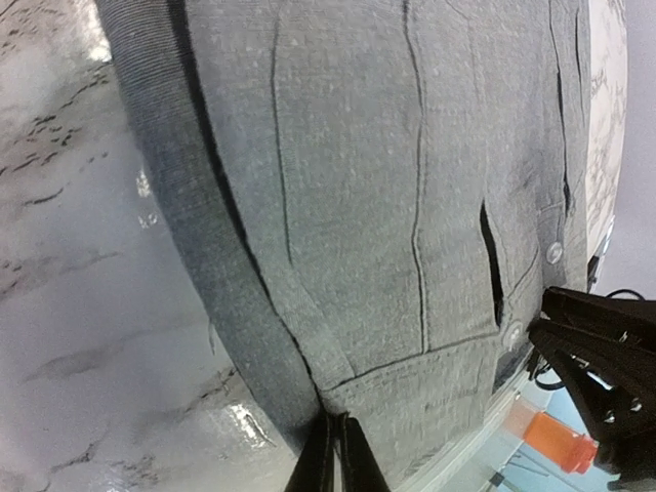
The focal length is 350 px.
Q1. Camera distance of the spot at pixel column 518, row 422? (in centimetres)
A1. 42.1 centimetres.

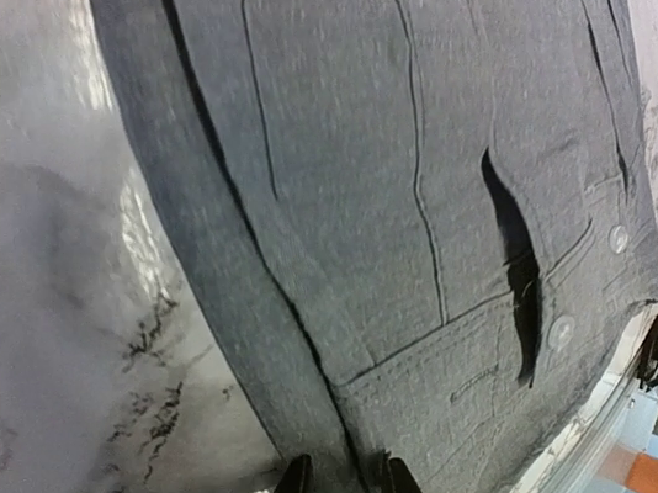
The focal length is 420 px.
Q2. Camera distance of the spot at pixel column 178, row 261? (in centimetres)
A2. 7.2 centimetres.

